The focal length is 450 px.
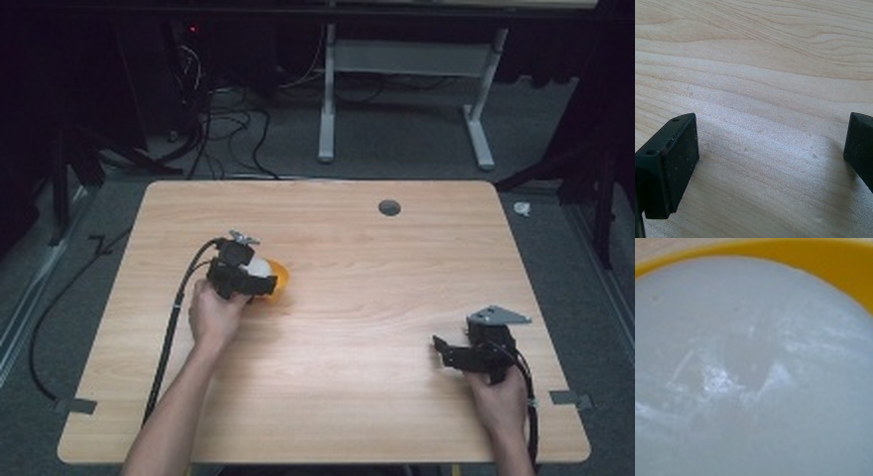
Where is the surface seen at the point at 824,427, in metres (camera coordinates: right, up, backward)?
(0.010, -0.011, -0.071)

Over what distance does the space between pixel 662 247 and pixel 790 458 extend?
11.2 cm

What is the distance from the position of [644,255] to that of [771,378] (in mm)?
102

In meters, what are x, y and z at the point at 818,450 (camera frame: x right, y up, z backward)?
(0.009, -0.014, -0.070)

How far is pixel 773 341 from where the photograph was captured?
0.074m

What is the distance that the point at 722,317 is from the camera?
0.074m

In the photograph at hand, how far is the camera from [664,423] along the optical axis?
67 millimetres

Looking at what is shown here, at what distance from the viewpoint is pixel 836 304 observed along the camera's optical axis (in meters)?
0.082

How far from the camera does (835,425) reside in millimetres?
72

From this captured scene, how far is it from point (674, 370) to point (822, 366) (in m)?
0.024

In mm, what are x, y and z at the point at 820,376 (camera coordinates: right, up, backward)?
(10, -3, -74)

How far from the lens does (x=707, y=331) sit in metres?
0.073

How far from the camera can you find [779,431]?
6.9cm

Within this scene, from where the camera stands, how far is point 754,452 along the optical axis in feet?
0.222

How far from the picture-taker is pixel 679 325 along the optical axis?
0.239ft
